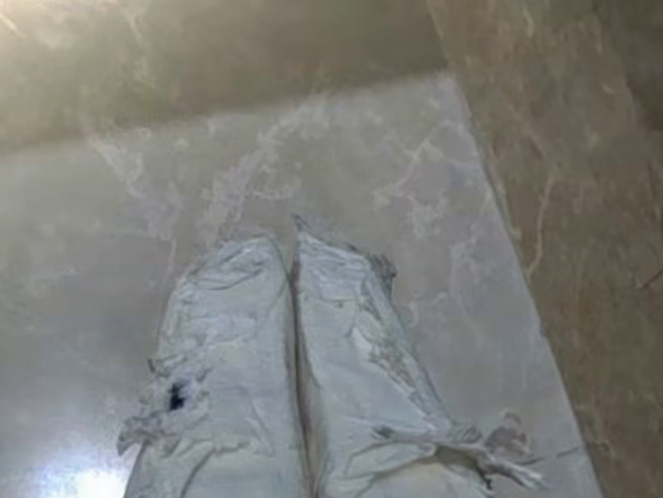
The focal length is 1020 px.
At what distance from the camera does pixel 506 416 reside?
31.66 inches

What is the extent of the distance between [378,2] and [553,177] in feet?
0.872

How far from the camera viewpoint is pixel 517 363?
0.820 m

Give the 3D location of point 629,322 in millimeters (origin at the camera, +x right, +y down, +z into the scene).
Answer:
(198, 51, 714)

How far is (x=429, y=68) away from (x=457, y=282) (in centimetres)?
20.3

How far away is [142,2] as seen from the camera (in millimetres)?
905

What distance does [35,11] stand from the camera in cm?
88.5

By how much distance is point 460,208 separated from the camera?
86.8cm

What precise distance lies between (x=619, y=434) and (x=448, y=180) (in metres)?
0.253

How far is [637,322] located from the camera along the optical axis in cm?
70.5

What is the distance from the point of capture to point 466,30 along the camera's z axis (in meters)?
0.881

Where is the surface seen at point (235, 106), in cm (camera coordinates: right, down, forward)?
(-8.5, -12.0, 87.6)

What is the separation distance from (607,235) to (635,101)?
101mm

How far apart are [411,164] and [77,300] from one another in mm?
302

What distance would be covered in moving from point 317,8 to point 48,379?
0.413 m

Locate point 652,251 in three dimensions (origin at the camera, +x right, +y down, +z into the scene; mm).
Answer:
(200, 3, 675)

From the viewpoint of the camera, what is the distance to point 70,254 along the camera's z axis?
795 mm

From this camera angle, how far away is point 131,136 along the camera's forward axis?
849mm
